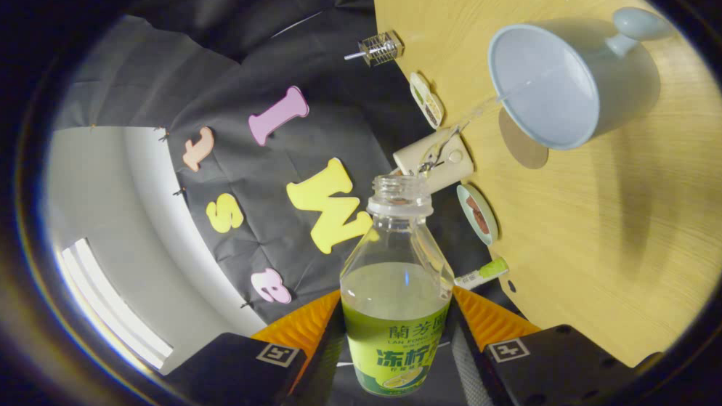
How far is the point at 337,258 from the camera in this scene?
986mm

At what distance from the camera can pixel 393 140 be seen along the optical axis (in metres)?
0.774

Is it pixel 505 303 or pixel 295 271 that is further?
pixel 295 271

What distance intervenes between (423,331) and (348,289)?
0.144ft

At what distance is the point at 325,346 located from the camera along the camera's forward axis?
0.083m

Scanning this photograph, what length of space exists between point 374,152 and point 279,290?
3.004 ft

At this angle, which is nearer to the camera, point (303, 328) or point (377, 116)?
point (303, 328)

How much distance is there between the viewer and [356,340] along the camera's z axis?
0.106 metres

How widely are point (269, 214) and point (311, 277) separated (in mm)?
387

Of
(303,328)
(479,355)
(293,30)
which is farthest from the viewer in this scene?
(293,30)

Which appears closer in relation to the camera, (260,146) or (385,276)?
(385,276)

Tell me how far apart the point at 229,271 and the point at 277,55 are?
1.253m

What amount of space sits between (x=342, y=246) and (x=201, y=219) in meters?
0.857

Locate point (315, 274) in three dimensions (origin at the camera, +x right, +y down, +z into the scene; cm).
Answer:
(-22.1, 38.4, 103.7)

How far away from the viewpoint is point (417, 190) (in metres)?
0.105

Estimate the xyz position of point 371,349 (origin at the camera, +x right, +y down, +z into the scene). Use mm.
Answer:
(2, 88, 99)

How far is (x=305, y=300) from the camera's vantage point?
109.3cm

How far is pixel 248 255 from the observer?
107.9cm

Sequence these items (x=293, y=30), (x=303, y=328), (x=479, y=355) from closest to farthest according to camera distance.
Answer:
(x=479, y=355), (x=303, y=328), (x=293, y=30)

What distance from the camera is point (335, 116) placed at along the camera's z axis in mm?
802

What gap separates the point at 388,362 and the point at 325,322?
4.4cm

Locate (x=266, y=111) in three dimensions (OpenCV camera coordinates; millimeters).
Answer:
(-417, -433, 869)

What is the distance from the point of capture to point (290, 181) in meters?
0.937
